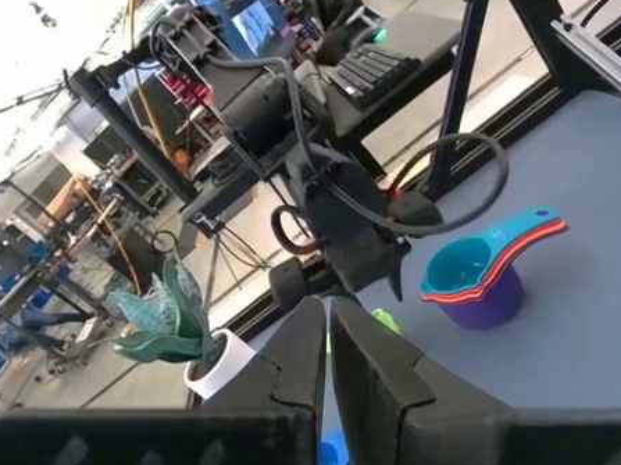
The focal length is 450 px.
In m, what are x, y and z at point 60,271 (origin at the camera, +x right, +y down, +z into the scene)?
(-2.485, 0.386, 4.308)

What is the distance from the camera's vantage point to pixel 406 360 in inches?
2.86

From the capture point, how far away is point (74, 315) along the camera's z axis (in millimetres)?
4430

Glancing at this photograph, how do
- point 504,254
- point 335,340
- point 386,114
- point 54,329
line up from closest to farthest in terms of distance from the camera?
1. point 335,340
2. point 504,254
3. point 386,114
4. point 54,329

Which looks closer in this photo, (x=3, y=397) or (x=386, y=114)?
(x=386, y=114)

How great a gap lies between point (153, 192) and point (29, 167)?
1216 mm

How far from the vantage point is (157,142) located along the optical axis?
1090 millimetres

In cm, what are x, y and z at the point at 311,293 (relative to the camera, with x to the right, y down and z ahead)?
(0.1, 6.4, 46.9)

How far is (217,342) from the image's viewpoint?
2.138 ft

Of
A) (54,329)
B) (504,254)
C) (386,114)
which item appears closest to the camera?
(504,254)

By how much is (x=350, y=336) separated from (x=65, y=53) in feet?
16.097

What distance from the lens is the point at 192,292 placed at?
1.954 ft

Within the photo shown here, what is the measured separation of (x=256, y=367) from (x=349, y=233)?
1.040 feet

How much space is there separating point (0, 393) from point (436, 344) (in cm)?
565.3

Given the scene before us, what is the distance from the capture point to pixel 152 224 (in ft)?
15.508

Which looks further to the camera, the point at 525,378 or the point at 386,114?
the point at 386,114

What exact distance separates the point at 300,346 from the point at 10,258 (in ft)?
14.905

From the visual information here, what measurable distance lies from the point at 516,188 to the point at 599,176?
9.5 centimetres

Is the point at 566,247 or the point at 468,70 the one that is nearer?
the point at 566,247

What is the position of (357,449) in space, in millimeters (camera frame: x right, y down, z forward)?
(8, 38, 79)

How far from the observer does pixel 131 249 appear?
450.8cm

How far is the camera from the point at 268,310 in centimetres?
74.6

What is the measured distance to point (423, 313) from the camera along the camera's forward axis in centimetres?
52.7
